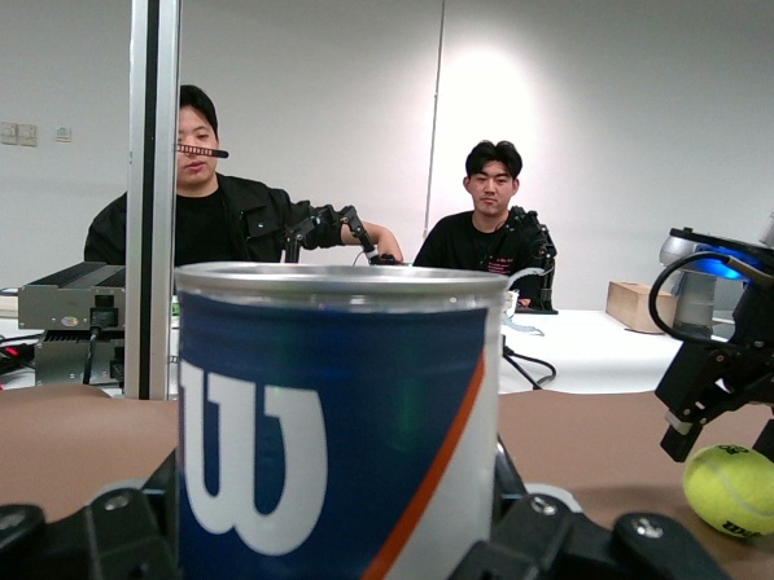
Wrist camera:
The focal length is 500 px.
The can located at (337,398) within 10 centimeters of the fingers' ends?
Yep.

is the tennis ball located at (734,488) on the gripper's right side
Yep.

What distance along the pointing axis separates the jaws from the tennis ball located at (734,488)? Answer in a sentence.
For the fingertips to be even with the tennis ball located at (734,488), the arm must advance 19.4 centimeters.

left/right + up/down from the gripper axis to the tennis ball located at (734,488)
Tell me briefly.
Move 27.3 centimeters to the right and 11.3 centimeters down.

